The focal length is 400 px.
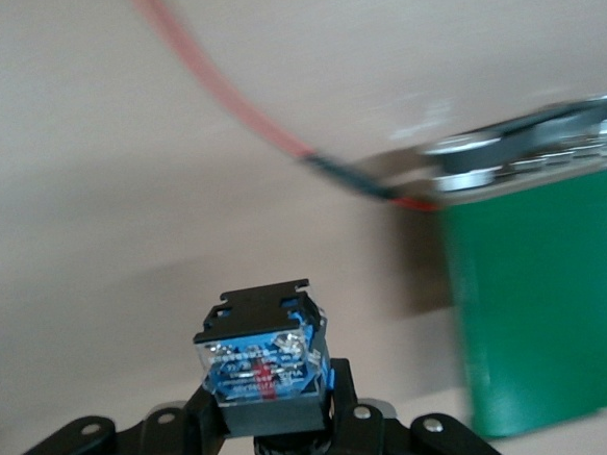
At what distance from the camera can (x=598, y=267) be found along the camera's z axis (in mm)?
205

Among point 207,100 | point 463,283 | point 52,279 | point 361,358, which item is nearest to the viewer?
point 463,283

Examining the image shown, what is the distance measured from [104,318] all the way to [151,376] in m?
0.052

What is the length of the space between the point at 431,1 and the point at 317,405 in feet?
0.701

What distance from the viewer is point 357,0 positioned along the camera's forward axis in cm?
21.5

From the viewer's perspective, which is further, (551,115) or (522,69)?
(522,69)

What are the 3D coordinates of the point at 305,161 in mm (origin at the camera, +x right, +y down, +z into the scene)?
(1, -39, 239)

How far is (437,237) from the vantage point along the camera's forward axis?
26.5cm

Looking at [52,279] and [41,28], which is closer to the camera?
[41,28]

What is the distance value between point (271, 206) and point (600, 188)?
0.171 m

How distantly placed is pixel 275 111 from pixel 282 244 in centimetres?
8.0

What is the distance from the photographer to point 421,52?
0.227m

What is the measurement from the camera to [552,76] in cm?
24.1

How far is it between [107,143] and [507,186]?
0.209 m

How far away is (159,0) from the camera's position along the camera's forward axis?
0.205 metres

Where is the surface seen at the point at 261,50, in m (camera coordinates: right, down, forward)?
(-0.023, -0.096, 0.218)

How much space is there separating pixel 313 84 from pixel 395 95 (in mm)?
48

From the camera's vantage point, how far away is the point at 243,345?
0.387ft

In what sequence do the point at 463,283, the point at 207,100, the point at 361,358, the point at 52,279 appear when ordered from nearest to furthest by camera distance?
1. the point at 463,283
2. the point at 207,100
3. the point at 52,279
4. the point at 361,358

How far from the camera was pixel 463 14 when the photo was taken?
224 millimetres

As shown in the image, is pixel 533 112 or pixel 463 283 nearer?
pixel 463 283

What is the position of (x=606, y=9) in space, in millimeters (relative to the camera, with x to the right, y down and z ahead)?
(176, -127, 232)

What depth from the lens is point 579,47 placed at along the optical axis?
23.7cm
